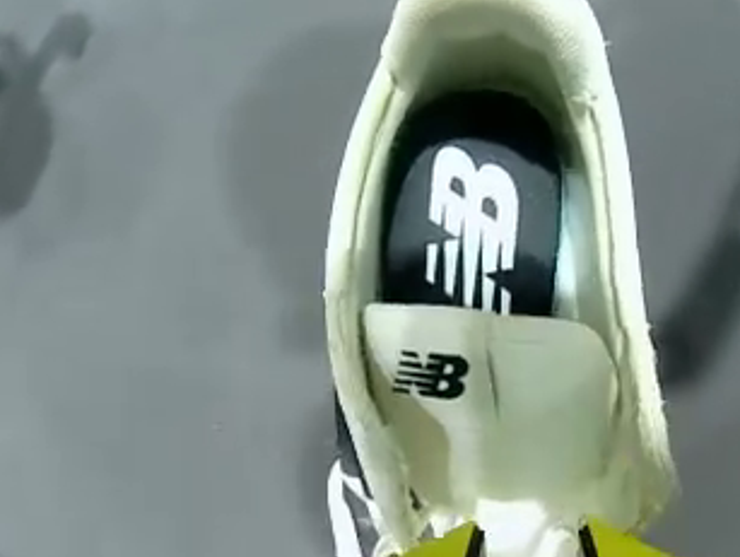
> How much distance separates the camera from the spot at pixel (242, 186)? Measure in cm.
22.3
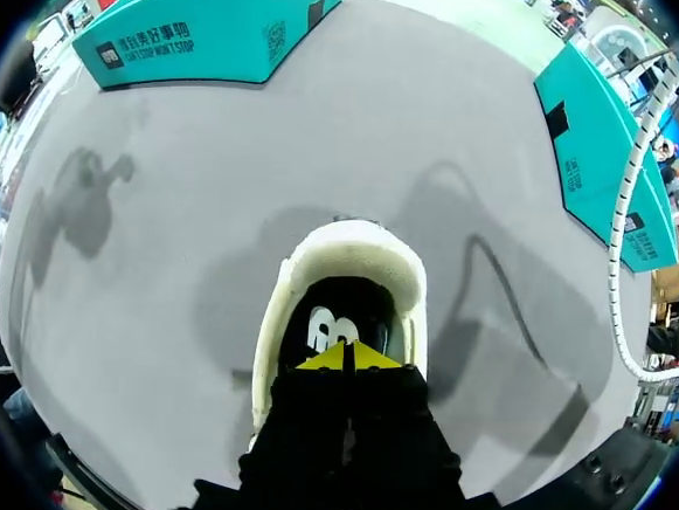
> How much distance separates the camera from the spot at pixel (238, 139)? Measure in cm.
19.9
